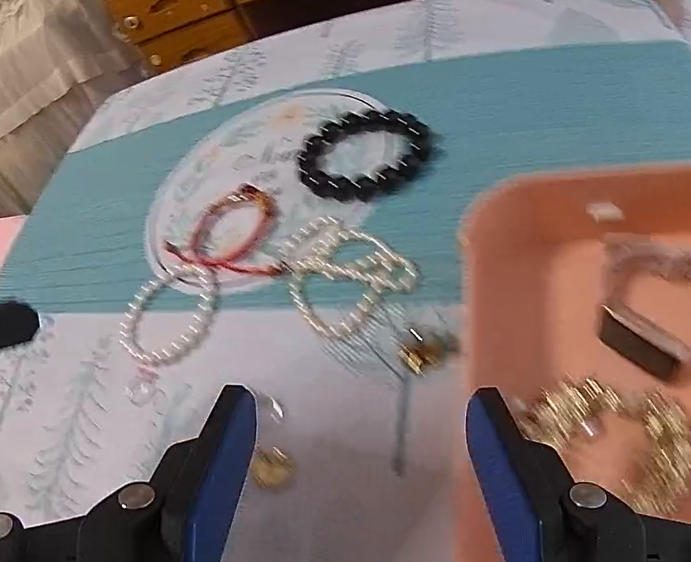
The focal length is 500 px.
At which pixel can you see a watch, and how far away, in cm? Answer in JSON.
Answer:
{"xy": [664, 307], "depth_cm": 19.8}

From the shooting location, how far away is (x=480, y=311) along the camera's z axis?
201mm

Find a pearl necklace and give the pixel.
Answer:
(346, 281)

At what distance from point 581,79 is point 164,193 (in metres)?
0.353

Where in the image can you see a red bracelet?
[232,228]

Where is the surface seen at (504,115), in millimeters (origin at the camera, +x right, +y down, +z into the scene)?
(110, -115, 323)

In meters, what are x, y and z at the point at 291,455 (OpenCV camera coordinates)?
(-0.026, 0.085, 0.233)

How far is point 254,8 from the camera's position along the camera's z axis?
1.032m

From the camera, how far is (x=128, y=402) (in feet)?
0.943

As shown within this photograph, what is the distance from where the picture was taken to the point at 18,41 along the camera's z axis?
1.160 meters

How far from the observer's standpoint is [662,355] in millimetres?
174

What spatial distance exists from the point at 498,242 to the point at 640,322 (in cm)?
7.6

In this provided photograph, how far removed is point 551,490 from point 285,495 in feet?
0.561

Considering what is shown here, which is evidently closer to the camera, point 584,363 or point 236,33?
point 584,363

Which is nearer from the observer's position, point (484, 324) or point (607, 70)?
point (484, 324)

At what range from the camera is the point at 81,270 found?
397 mm

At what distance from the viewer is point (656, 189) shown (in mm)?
195

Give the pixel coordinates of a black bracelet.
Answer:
(367, 155)

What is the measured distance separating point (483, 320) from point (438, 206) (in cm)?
11.1

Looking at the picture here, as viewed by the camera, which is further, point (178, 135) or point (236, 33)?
point (236, 33)

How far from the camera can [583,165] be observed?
0.274 m
